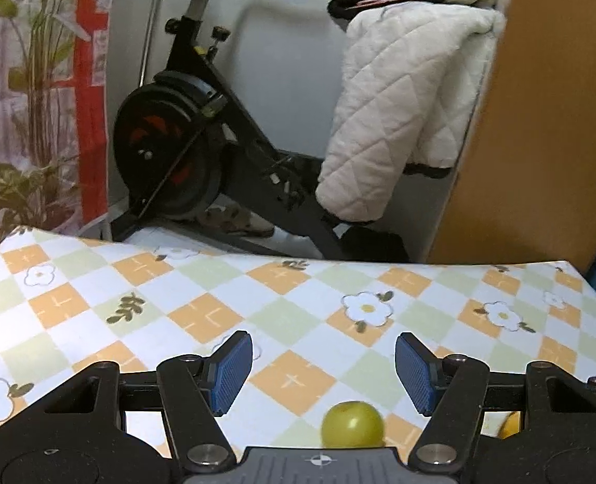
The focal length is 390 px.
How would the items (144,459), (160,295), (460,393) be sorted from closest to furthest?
(144,459)
(460,393)
(160,295)

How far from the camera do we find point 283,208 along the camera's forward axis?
1100 millimetres

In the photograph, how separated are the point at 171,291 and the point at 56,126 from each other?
651mm

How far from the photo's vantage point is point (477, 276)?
1.644ft

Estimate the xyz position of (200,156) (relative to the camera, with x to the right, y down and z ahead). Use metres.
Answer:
(-0.296, -0.257, 1.132)

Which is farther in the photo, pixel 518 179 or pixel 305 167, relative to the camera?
pixel 305 167

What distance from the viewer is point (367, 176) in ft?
2.543

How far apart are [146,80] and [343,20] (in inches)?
32.12

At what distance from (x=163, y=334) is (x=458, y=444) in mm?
323

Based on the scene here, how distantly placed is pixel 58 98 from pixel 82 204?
29.9cm

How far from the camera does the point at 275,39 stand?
118.6 centimetres

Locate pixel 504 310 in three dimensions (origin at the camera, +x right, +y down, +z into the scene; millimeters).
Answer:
(261, 87, 439)

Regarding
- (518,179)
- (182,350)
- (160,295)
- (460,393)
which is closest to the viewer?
(460,393)

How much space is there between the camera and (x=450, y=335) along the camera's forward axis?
0.390m

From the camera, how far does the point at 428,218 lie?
3.887ft

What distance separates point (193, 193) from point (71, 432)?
47.46 inches

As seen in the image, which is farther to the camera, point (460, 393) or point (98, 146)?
point (98, 146)

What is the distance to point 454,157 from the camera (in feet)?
2.501

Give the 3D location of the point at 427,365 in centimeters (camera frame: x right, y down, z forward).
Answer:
(3.8, 3.7, 10.6)

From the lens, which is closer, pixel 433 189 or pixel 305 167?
pixel 305 167

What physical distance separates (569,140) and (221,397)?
0.648 meters

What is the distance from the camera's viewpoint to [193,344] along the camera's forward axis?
0.334m

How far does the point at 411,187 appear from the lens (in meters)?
1.152
